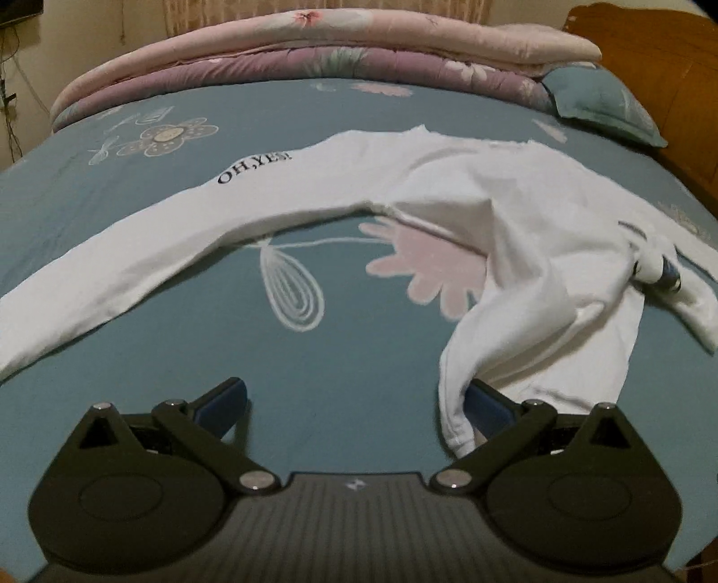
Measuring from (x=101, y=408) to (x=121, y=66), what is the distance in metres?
1.173

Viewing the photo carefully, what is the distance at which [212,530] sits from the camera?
4.4 cm

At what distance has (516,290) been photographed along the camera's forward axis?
160 mm

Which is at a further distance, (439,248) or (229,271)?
(439,248)

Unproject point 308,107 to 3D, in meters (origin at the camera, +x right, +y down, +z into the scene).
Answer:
(-0.079, -0.336, 0.503)

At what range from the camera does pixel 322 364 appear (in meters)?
0.171

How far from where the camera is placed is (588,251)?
19.6 centimetres

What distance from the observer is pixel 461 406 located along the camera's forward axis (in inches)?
5.30

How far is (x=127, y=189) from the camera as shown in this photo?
301mm

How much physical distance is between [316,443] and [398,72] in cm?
88.9

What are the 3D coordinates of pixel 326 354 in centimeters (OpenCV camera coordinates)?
(-1.5, 2.8, 17.5)

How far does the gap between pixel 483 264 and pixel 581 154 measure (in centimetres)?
50.9

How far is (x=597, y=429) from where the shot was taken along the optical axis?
71 millimetres

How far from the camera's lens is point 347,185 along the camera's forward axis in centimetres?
29.4

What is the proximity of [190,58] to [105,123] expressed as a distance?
1.075 ft

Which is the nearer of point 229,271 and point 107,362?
point 107,362

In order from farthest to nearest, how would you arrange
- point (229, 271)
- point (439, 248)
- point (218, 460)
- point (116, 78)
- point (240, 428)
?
1. point (116, 78)
2. point (439, 248)
3. point (229, 271)
4. point (240, 428)
5. point (218, 460)

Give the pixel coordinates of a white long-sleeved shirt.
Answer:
[448, 193]

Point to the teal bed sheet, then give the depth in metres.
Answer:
(314, 368), 0.169 metres
